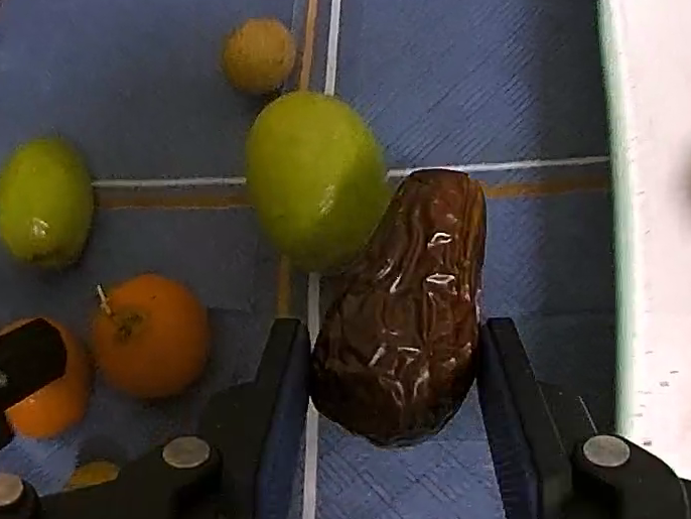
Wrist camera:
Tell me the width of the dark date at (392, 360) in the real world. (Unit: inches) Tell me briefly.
My estimate is 1.1 in.
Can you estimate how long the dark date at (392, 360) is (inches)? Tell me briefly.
Around 2.2 in long.
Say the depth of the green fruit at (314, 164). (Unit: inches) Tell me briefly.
I'd estimate 6.2 in.
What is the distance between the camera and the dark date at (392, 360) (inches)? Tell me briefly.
4.1 in, roughly.
